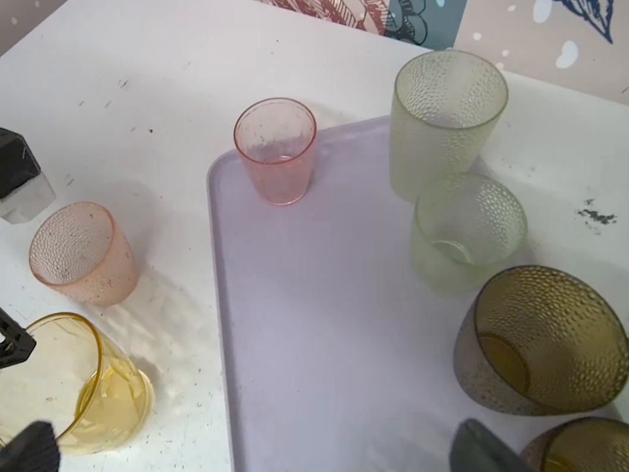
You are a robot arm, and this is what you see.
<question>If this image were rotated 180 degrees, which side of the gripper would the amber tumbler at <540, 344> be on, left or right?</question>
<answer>Left</answer>
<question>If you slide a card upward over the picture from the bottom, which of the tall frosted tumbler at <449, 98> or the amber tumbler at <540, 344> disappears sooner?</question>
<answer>The amber tumbler</answer>
